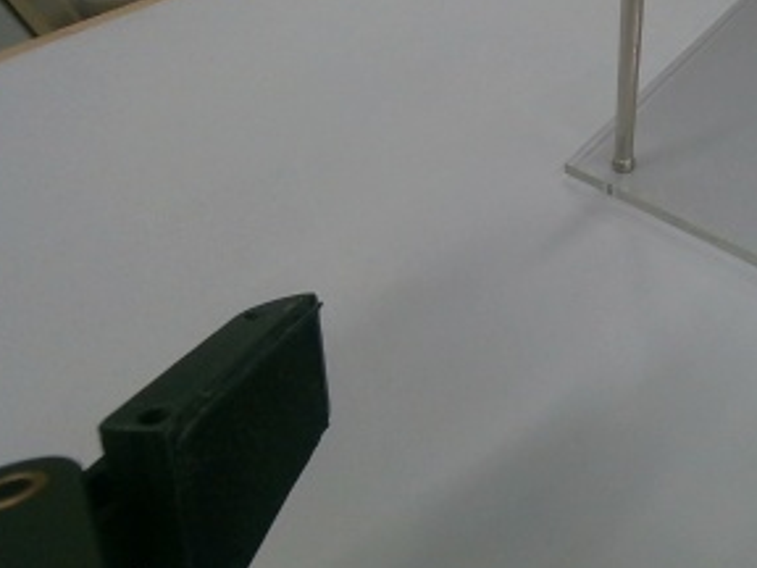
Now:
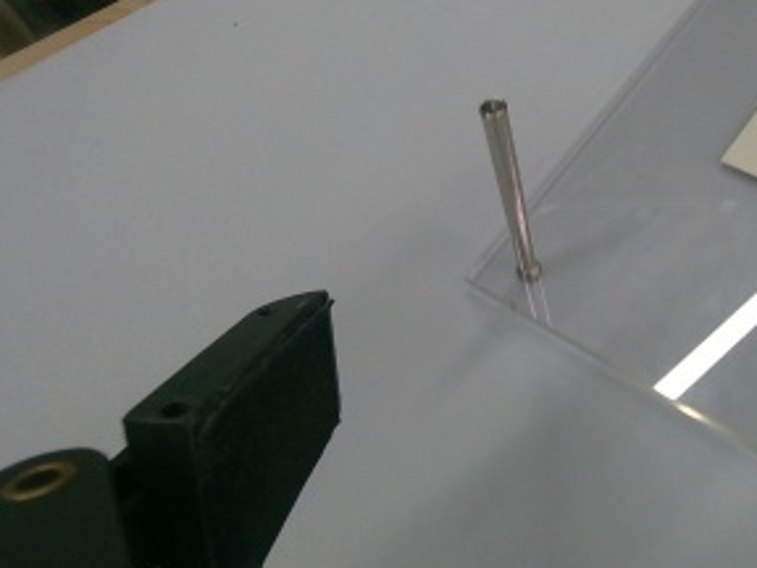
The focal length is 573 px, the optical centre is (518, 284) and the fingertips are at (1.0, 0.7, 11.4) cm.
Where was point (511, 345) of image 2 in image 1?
[607, 221]
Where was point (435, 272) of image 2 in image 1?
[535, 161]
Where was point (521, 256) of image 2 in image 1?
[619, 149]
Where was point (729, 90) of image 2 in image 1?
out of view
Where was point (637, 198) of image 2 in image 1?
[725, 112]
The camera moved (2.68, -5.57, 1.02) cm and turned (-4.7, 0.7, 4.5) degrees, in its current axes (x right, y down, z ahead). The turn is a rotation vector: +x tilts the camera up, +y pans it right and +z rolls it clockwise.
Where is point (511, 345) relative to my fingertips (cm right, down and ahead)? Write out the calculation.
In image 1: (607, 221)
Lens distortion: small
Corrected for the turn = (607, 221) rotated by (4.7, -0.7, -4.5) degrees = (594, 166)
Disparity in y = 166 − 345 = -179 px
Pixels from centre = 166 − 284 = -118 px
Depth = (focal length × move down − pixels from centre × move ahead) ÷ disparity = (573 × (-5.57) − (-118) × 1.02) ÷ (-179) = (-3191.61 − (-120.36)) ÷ (-179) = -3071.25 ÷ (-179) = 17.2 cm
Right of the camera = (x − centre x) × depth ÷ focal length = (511 − 518) × 17.2 ÷ 573 = -0.2 cm
Down from the camera = (y − centre y) × depth ÷ focal length = (345 − 284) × 17.2 ÷ 573 = 1.8 cm
From the fingertips = (right, down, depth) − fingertips = (-0.2, 1.8, 17.2) − (1.0, 0.7, 11.4) = (-1.2, 1.1, 5.8) cm
Between the fingers? no
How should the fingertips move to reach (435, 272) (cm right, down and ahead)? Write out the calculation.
In image 1: (535, 161)
Lens distortion: small
Corrected for the turn = (535, 161) rotated by (4.7, -0.7, -4.5) degrees = (517, 110)
Disparity in y = 110 − 272 = -162 px
Pixels from centre = 110 − 284 = -174 px
Depth = (focal length × move down − pixels from centre × move ahead) ÷ disparity = (573 × (-5.57) − (-174) × 1.02) ÷ (-162) = (-3191.61 − (-177.48)) ÷ (-162) = -3014.13 ÷ (-162) = 18.6 cm
Right of the camera = (x − centre x) × depth ÷ focal length = (435 − 518) × 18.6 ÷ 573 = -2.7 cm
Down from the camera = (y − centre y) × depth ÷ focal length = (272 − 284) × 18.6 ÷ 573 = -0.4 cm
From the fingertips = (right, down, depth) − fingertips = (-2.7, -0.4, 18.6) − (1.0, 0.7, 11.4) = (-3.7, -1.1, 7.2) cm
Between the fingers? no
